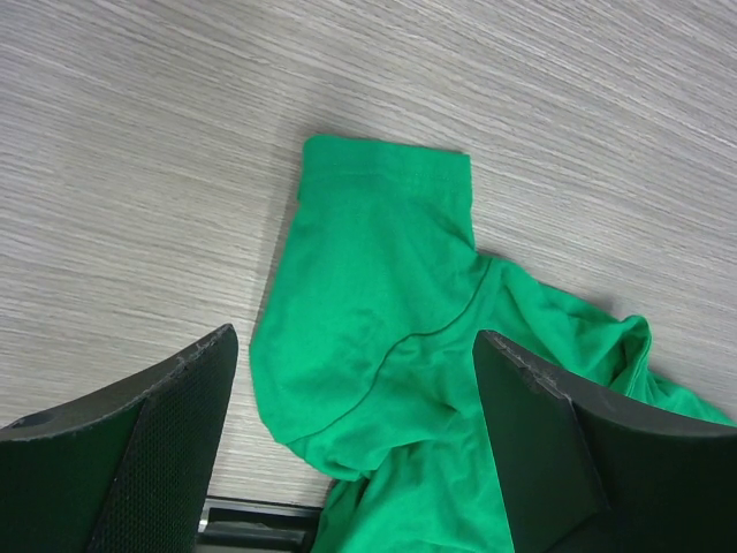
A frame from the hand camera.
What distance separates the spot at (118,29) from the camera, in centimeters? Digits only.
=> 20.9
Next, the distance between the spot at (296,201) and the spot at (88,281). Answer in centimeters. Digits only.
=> 12.0
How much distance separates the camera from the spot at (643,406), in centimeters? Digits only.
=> 8.4
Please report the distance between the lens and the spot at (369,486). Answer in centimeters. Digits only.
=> 28.8
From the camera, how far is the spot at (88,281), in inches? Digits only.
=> 9.5
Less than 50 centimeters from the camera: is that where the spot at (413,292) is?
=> Yes.
